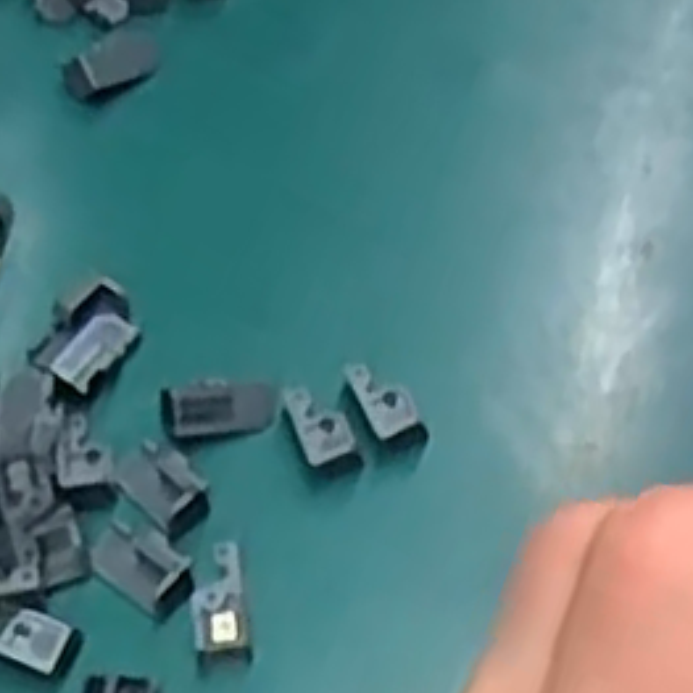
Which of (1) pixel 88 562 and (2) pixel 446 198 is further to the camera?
(2) pixel 446 198

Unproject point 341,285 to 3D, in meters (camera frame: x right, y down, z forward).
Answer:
(-0.001, -0.014, 0.341)

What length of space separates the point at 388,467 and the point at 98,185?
101 millimetres

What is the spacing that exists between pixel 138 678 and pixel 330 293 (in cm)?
9.8

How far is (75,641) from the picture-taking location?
11.40 inches

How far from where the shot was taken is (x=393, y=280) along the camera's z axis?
1.118 feet

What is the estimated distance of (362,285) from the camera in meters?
0.34

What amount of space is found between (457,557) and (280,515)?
36 millimetres

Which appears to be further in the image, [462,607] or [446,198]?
[446,198]

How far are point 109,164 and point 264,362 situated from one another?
0.07m

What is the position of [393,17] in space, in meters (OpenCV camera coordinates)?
(0.012, -0.085, 0.392)

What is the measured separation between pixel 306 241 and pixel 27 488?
0.09 meters

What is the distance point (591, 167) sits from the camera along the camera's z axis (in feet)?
1.17

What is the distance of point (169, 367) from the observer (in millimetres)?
325

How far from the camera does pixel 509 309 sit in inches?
13.27

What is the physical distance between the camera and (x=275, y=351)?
328 millimetres

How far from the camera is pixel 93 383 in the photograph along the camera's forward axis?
0.32 m

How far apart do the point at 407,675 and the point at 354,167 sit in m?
0.13

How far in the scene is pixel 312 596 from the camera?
29.4 cm

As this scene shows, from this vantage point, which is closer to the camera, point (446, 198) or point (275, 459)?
point (275, 459)

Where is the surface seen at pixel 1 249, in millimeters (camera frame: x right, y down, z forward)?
(-76, -22, 345)
